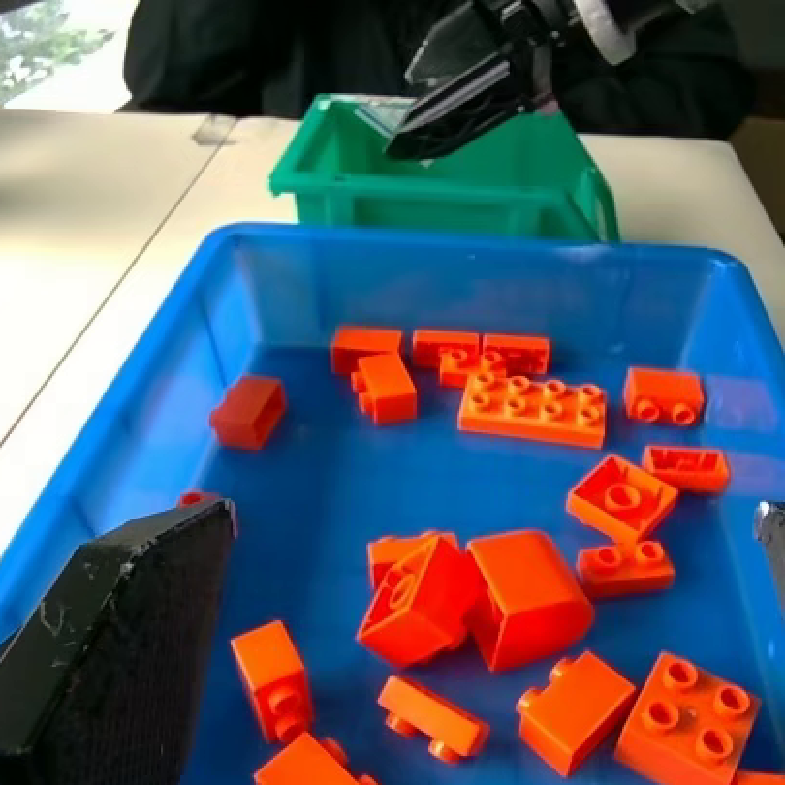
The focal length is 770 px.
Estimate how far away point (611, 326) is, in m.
0.347
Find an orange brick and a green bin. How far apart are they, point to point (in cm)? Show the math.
Orange brick: at (685, 735), depth ≈ 20.1 cm
Green bin: at (520, 165), depth ≈ 42.3 cm
Gap in the image plane ≈ 24.0 cm
Depth gap = 42.3 − 20.1 = 22.2 cm
Total distance = √(gap in the image plane² + depth gap²) = √(24.0² + 22.2²) = 32.7 cm
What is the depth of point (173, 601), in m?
0.076
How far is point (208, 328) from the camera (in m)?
0.306
